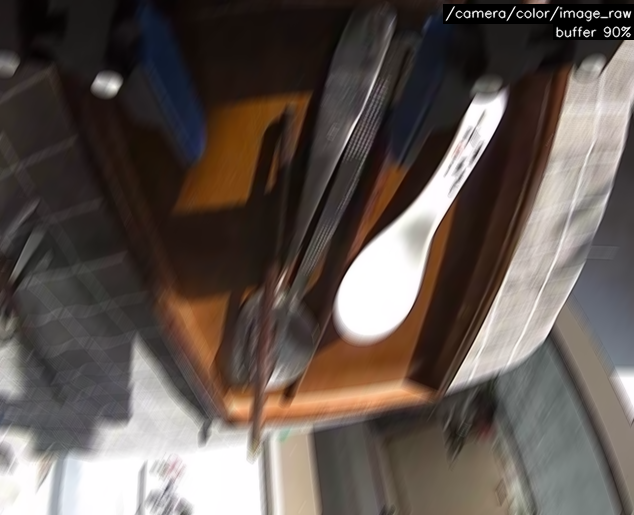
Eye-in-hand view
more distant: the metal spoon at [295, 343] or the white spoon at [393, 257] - The metal spoon.
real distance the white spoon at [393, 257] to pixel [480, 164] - 59 mm.
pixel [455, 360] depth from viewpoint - 238 mm.
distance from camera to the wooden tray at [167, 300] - 163 mm.
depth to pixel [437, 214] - 153 mm.
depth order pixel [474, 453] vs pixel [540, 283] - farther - Pixel [474, 453].
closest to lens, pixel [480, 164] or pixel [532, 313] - Pixel [480, 164].
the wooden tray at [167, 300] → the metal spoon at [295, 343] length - 76 mm.
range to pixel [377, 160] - 141 mm.
